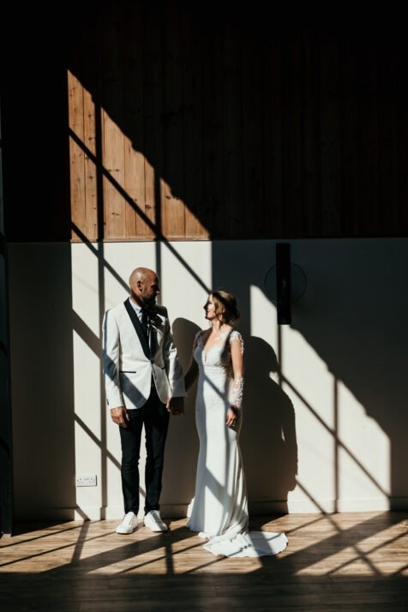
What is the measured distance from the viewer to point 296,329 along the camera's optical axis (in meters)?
6.10

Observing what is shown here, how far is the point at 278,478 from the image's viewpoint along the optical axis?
6075 millimetres

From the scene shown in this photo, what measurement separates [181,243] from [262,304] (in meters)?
0.77

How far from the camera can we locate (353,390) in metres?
6.12

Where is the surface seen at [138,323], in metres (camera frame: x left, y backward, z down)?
(0.47, -5.66, 0.13)

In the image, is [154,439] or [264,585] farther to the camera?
[154,439]

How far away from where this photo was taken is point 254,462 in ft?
19.9

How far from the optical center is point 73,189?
19.6ft

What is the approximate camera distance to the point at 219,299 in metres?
5.59

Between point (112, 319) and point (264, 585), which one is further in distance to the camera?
point (112, 319)

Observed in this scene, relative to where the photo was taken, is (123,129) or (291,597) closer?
(291,597)

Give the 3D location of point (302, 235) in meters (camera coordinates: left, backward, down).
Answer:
(-0.75, -6.13, -0.54)

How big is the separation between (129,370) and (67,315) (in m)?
0.68

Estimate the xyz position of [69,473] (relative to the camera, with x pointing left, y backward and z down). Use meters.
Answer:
(1.00, -5.93, 1.25)

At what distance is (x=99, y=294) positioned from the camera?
19.6 feet

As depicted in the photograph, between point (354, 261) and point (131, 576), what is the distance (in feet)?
9.58

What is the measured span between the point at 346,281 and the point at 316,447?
129 centimetres

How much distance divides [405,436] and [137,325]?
2260mm

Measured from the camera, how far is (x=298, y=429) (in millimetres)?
6084

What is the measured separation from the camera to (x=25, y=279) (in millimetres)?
5938

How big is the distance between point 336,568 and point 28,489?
2.41 metres
